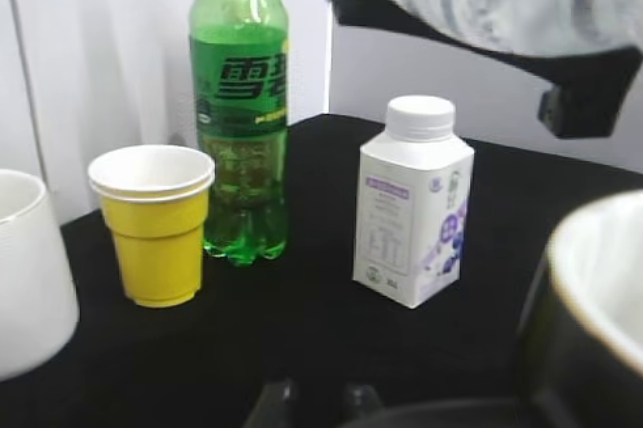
<question>Any idea how wide the small white carton is, in cm? No need to be exact.</question>
<answer>7</answer>
<question>What would a ruler say the small white carton is, lengthwise, in cm? No need to be exact.</question>
<answer>13</answer>
<question>How far into the scene is the green soda bottle, counting from the camera, in cm? No need to be exact.</question>
<answer>40</answer>
